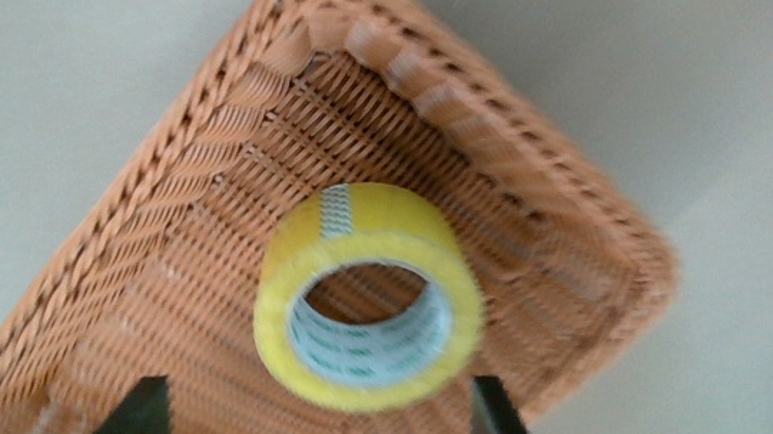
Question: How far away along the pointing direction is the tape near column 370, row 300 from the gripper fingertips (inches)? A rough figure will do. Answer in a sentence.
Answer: Ignoring sideways offset, the tape near column 370, row 300 is ahead of the fingertips along the approach axis by 6 inches.

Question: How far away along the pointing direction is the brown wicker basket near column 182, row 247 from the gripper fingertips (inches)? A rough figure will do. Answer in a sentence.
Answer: Ignoring sideways offset, the brown wicker basket near column 182, row 247 is ahead of the fingertips along the approach axis by 5 inches.

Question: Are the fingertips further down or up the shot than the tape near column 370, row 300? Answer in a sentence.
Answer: The fingertips are further down in the shot.

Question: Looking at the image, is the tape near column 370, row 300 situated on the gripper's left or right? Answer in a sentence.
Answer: Aligning the TCP with the tape near column 370, row 300 requires a shift to the right.

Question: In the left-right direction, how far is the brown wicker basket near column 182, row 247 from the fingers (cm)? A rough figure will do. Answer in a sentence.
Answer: Laterally, the brown wicker basket near column 182, row 247 lies away from the gripper tips by 8 centimeters left.

